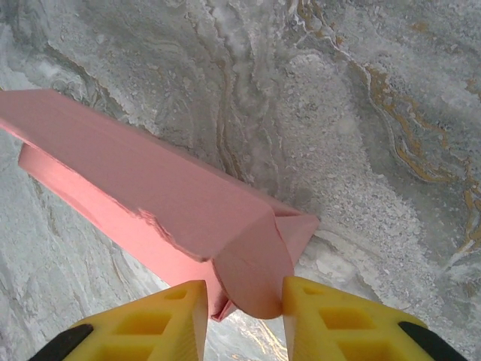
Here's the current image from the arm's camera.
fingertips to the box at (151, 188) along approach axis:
0.026 meters
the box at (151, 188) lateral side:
left
